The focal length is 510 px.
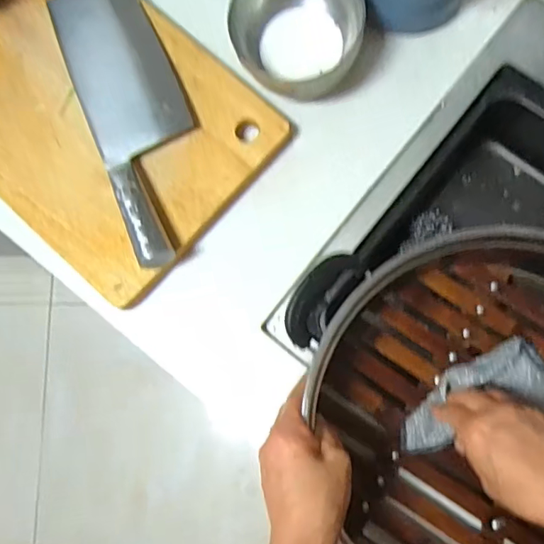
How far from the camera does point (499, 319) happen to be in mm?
474

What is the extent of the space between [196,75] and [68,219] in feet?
0.64

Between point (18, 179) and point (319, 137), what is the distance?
12.27 inches

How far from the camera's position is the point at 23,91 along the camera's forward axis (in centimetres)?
58.0

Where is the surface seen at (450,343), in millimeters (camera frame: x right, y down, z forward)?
(171, 69, 474)

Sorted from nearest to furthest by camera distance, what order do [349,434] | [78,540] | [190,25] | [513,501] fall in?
1. [513,501]
2. [349,434]
3. [190,25]
4. [78,540]

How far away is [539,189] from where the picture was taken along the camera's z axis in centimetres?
59.3

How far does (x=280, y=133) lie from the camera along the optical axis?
52.8 cm

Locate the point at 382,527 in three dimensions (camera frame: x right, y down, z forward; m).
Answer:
(0.101, 0.233, 0.438)

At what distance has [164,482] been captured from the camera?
1.28m

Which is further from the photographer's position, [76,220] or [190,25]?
[190,25]

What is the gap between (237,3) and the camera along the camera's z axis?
515 mm

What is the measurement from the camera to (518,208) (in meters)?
0.60

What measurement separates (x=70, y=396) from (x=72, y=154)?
942 mm

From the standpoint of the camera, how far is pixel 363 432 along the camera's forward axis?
463 millimetres

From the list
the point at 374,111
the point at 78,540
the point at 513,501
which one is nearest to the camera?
the point at 513,501

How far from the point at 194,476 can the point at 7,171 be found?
932 millimetres

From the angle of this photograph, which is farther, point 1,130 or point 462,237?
point 1,130

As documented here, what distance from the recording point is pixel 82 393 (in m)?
1.34

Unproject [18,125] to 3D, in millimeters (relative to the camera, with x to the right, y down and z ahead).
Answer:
(-260, -148, 572)

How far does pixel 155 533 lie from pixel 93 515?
0.550 feet

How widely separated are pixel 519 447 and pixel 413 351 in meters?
0.16
